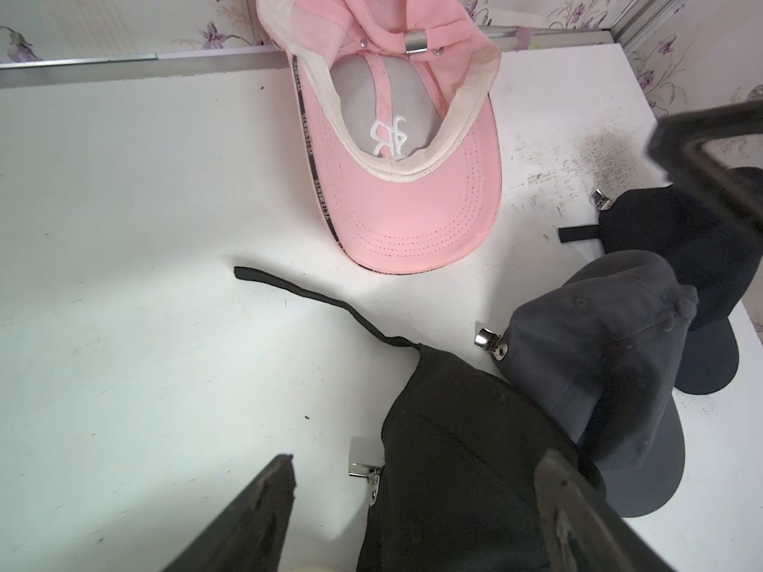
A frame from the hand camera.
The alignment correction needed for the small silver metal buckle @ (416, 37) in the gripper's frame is 2 mm left and 145 mm up.
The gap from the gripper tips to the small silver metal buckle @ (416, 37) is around 343 mm.
